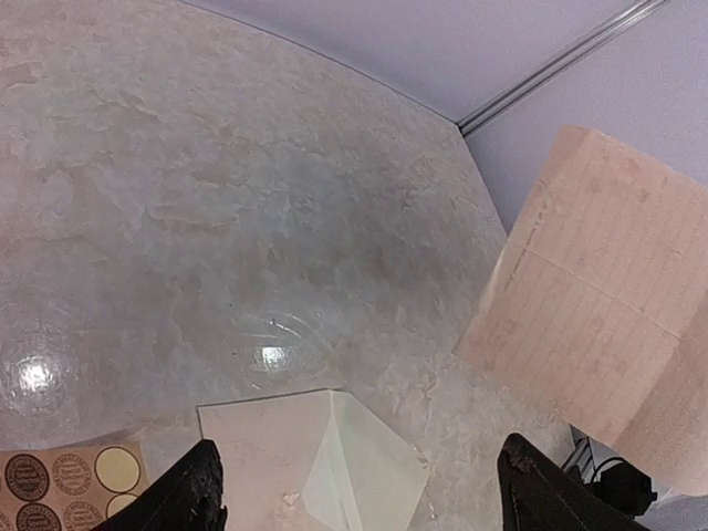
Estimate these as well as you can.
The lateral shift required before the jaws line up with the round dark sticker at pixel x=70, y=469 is 160 millimeters to the left.
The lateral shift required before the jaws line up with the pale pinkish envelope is 32 millimeters to the left.
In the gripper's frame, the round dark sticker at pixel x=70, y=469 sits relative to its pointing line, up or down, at 84 millimeters down.
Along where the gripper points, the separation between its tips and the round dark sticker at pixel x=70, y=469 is 29 millimeters.
